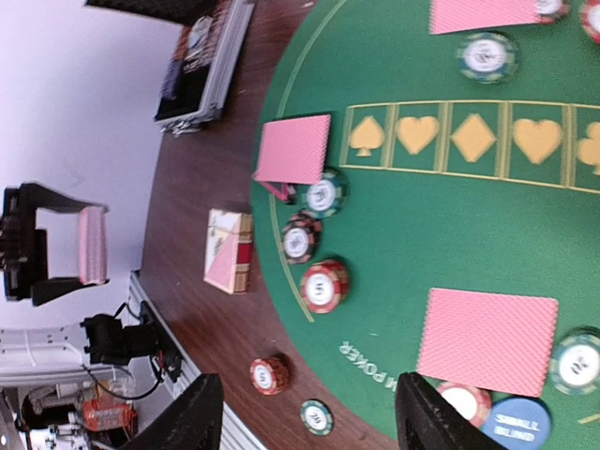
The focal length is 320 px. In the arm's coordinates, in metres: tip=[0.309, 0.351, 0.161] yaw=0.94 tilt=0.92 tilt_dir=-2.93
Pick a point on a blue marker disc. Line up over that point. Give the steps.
Blue marker disc: pixel (519, 424)
Going straight down, the gripper lands at: (455, 322)
Offset right in the picture ≈ 0.052 m
Offset up in the picture ≈ -0.072 m
Picture right, in the arm's axes = (cos(yaw), sin(yaw)) = (cos(0.94), sin(0.94)) = (0.590, 0.808)
Picture up, in the arm's axes = (-sin(yaw), cos(yaw)) = (-0.808, 0.590)
Move = offset right × picture right + offset up × picture up = 0.052 × (0.590, 0.808) + (-0.072) × (-0.808, 0.590) = (0.089, 0.000) m
Goal = tip + move = (0.309, 0.351) + (0.089, 0.000) = (0.398, 0.351) m
Length of the move = √(0.089² + 0.000²) = 0.089 m
Already lined up (within 0.02 m)? 0.089 ≥ 0.02, so no
